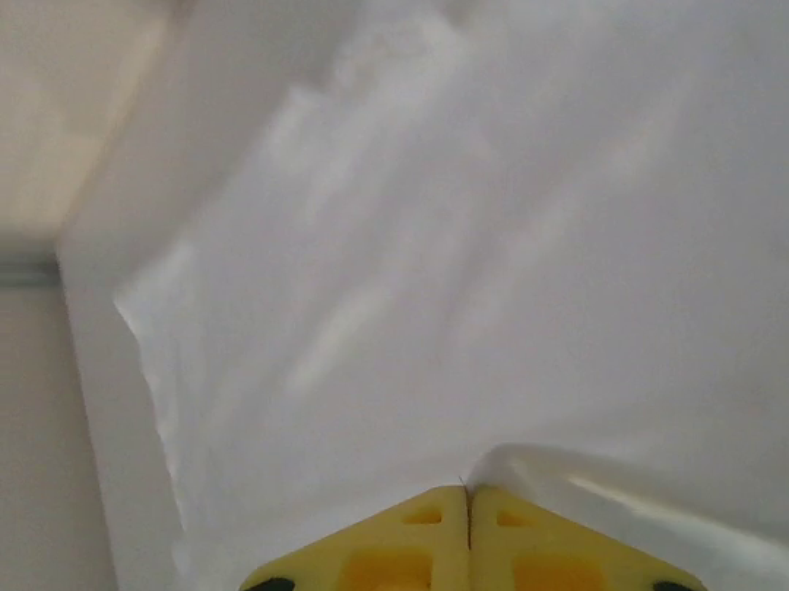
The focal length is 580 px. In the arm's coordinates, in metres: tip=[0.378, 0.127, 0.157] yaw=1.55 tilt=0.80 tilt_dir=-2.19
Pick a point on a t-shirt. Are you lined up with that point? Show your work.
T-shirt: pixel (585, 254)
Going straight down, the gripper lands at: (732, 395)
Error right in the picture: about -0.058 m
Error up in the picture: about 0.051 m
Picture right, in the arm's axes = (cos(yaw), sin(yaw)) = (cos(1.55), sin(1.55)) = (0.021, 1.000)
Picture up, in the arm's axes = (-sin(yaw), cos(yaw)) = (-1.000, 0.021)
Move = error right * picture right + error up * picture up = -0.058 * (0.021, 1.000) + 0.051 * (-1.000, 0.021) = (-0.052, -0.057) m
Target = tip + move = (0.378, 0.127) + (-0.052, -0.057) = (0.326, 0.070) m
Length of the move = sqrt((-0.052)^2 + (-0.057)^2) = 0.077 m
Lined up (within 0.02 m)? 0.077 >= 0.02, so no
